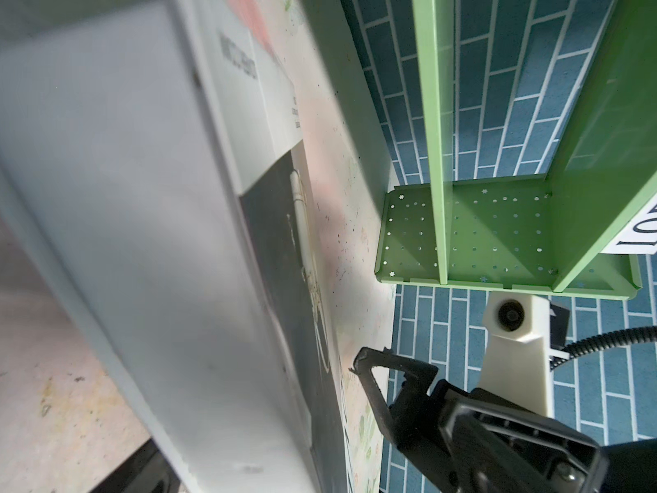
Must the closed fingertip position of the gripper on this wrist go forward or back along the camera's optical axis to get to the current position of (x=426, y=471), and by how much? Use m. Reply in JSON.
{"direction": "forward", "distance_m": 0.083}

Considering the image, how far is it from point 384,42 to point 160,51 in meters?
0.486

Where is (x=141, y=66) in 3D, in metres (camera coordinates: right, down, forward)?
(-0.032, -0.029, 0.049)

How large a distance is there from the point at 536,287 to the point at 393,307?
321 millimetres

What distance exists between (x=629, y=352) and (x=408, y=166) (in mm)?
585

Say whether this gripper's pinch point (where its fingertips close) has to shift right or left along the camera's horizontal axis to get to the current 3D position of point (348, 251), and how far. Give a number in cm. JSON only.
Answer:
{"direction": "right", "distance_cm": 3.2}

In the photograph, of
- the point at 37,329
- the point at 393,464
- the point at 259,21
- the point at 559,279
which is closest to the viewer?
the point at 37,329

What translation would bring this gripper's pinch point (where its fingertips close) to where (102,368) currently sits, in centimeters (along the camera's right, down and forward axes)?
(-9.9, -0.6, 2.9)

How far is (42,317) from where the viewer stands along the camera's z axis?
0.102 meters

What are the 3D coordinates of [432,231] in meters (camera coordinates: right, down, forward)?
(0.195, -0.022, 0.531)

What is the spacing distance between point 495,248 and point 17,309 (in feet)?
1.819

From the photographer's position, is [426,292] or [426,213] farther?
[426,292]

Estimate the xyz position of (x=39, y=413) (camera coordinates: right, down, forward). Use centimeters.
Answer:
(-11.4, 6.1, 9.9)

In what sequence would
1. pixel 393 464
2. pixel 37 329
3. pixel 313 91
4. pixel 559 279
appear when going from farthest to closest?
1. pixel 393 464
2. pixel 559 279
3. pixel 313 91
4. pixel 37 329

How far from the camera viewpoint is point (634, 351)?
0.570m

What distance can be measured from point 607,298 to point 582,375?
304mm

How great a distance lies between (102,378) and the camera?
0.118 metres

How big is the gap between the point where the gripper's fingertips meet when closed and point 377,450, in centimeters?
62.3

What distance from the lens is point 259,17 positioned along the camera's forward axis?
0.741 feet

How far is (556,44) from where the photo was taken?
0.417 meters

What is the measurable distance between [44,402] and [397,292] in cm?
76.9

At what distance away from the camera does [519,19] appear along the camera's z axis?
0.395 metres

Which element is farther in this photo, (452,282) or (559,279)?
(452,282)

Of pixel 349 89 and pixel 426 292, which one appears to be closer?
pixel 349 89

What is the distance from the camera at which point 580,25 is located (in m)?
0.393

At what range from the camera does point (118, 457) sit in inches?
4.82

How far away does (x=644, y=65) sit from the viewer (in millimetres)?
253
